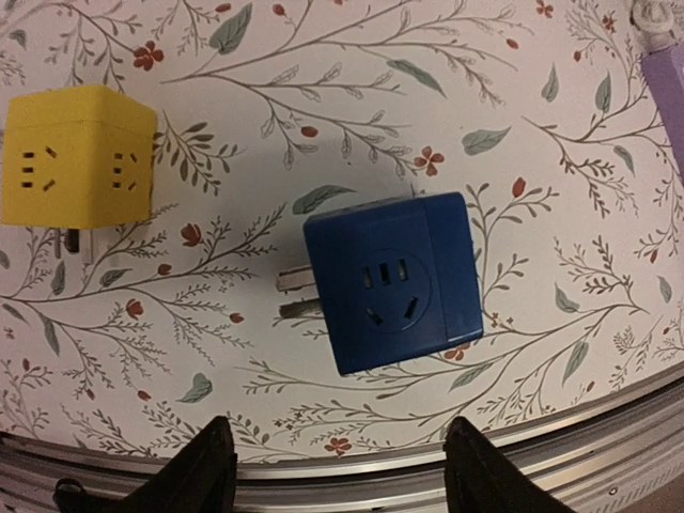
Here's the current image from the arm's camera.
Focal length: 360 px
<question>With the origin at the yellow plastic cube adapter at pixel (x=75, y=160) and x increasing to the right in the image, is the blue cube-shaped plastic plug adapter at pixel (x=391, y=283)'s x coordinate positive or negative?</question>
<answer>positive</answer>
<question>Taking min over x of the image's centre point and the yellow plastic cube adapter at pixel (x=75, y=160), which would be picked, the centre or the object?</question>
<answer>the object</answer>
